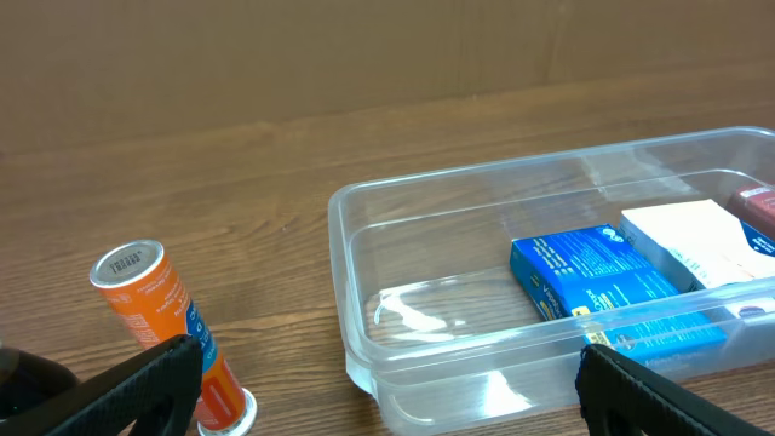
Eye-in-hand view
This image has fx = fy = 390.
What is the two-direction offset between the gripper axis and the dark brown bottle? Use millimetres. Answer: left 172 mm / down 82 mm
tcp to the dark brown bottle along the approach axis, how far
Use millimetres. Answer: 65 mm
